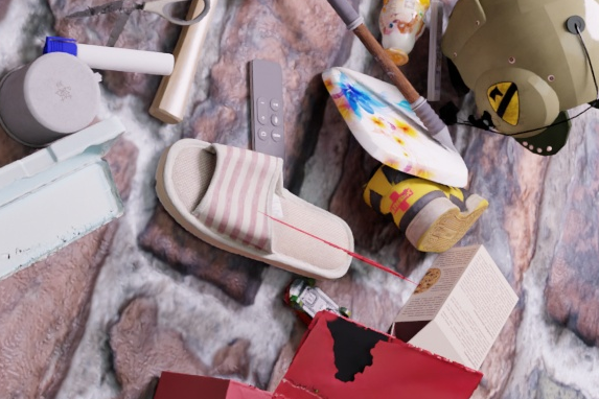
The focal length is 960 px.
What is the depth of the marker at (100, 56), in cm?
99.5
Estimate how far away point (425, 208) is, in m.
1.180
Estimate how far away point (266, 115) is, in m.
1.133
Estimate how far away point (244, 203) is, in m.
1.044
